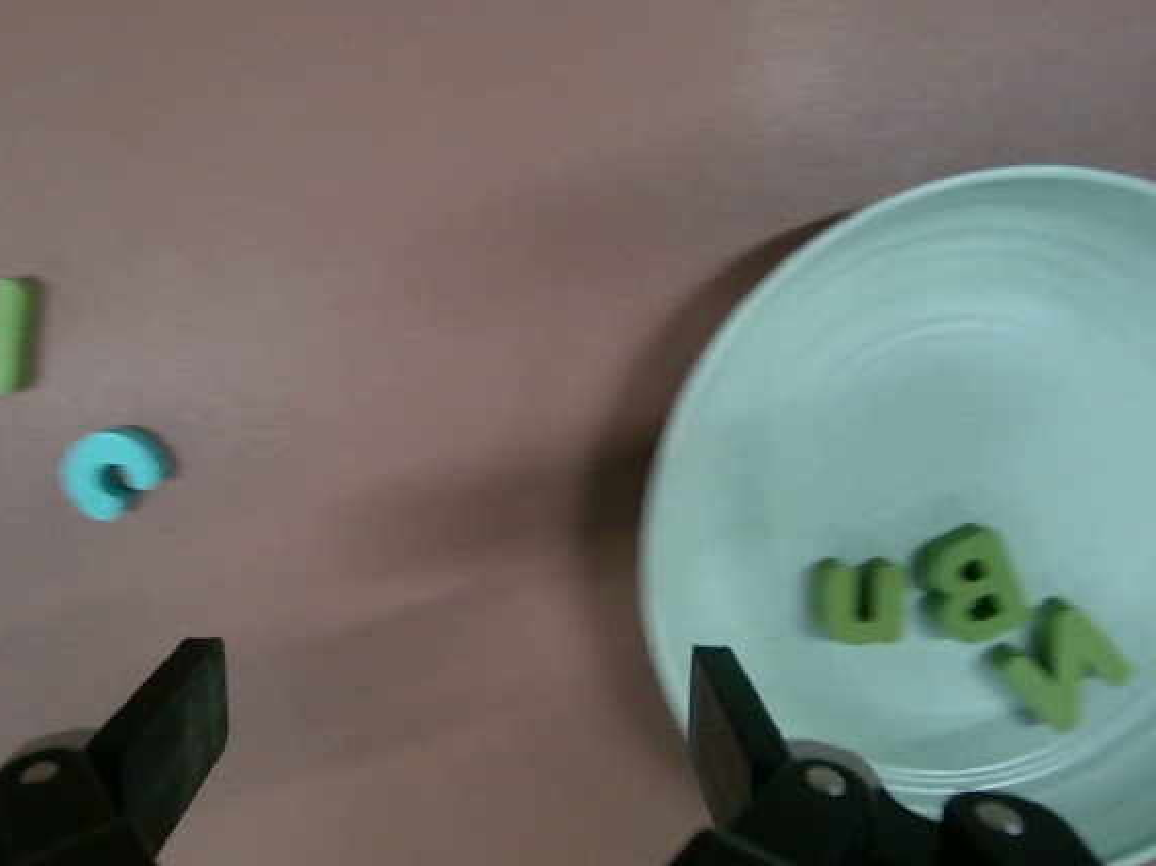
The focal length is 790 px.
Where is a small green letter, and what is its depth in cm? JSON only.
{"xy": [858, 599], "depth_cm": 22.9}
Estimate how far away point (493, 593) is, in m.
0.231
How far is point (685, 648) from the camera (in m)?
0.213
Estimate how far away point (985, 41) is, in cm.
21.9
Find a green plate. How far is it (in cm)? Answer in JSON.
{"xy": [940, 366], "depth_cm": 22.3}
